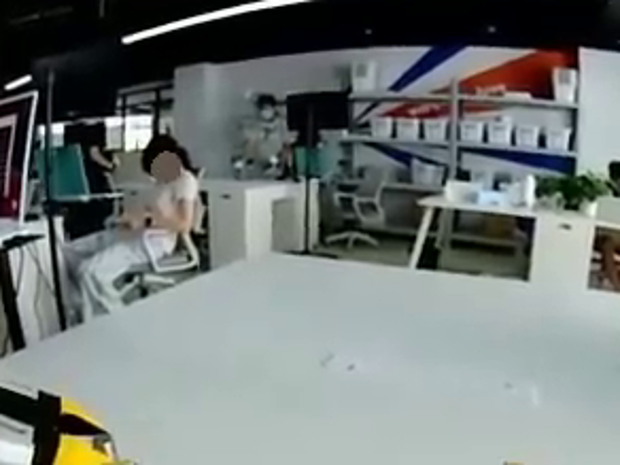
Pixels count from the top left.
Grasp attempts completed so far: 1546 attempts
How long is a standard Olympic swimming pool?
A standard Olympic swimming pool is 50 metres long.
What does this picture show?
It shows an office-like workspace seen across a large pale table, with people, desks, chairs and storage shelves in the background.
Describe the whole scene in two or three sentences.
A wide, pale tabletop fills the foreground of an indoor workspace, with something yellow and black at the lower left edge. Behind it, a person in light clothing sits on a chair at the left, and other people are further back. Shelves holding white bins stand against a wall with blue and red-orange stripes, and a green plant is at the right.
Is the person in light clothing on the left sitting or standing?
The person is sitting.
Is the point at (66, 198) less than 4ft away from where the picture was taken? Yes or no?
No.
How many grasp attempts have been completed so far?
1546 grasp attempts have been completed so far.
